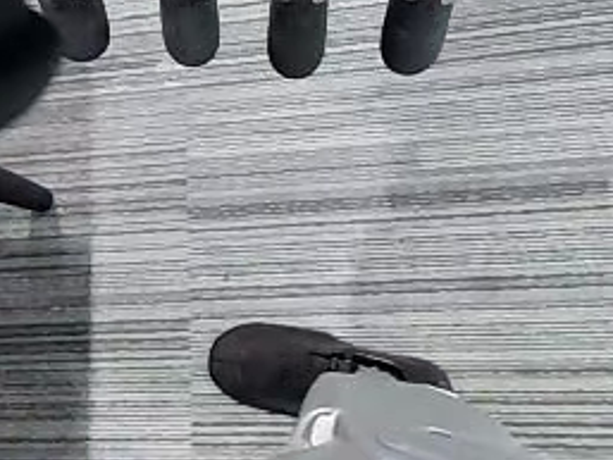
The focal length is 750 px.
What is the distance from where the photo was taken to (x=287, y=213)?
0.62 meters

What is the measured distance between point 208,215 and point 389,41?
45.7cm

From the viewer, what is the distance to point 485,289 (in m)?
0.59

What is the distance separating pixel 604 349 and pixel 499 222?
0.389ft

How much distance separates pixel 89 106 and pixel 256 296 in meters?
0.23

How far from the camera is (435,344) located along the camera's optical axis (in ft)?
1.95

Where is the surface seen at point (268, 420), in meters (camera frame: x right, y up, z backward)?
(-0.032, -0.155, -0.604)

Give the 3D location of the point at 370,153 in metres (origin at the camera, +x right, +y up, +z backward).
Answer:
(0.051, 0.062, -0.621)

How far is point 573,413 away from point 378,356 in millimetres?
146

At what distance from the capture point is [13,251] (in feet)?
2.15

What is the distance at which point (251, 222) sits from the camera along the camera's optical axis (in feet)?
2.06

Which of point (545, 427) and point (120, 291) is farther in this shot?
point (120, 291)

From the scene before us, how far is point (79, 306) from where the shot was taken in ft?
2.10

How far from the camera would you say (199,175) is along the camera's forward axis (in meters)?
0.64

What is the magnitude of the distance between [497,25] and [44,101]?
1.301 feet

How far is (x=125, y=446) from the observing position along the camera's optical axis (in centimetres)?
61.8

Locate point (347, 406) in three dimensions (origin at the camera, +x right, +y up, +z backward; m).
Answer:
(0.015, -0.066, -0.283)

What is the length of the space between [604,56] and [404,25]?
478 millimetres

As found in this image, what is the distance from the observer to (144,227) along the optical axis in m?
0.64
